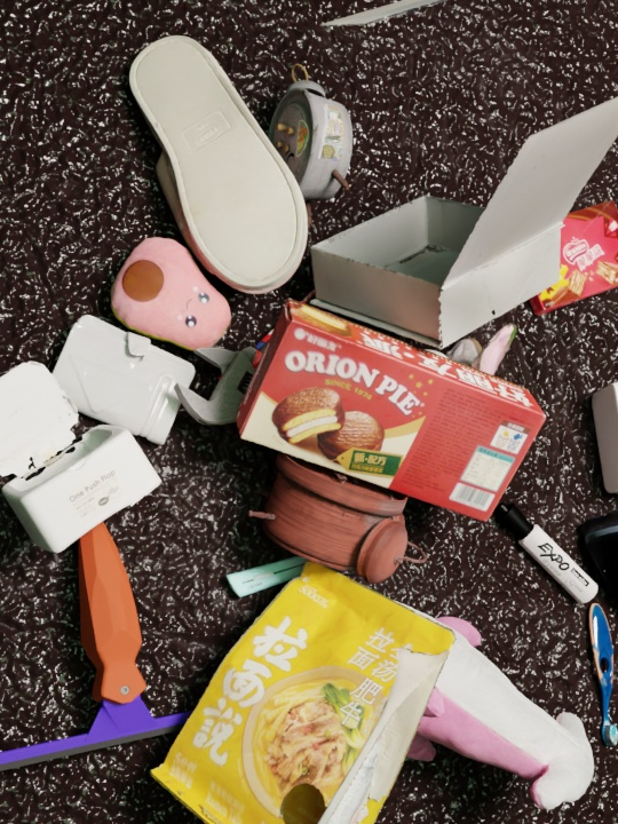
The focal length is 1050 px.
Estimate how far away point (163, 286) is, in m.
0.91
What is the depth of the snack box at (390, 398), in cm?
89.1
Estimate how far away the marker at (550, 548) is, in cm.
101.4
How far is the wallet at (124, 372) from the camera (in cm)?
91.7
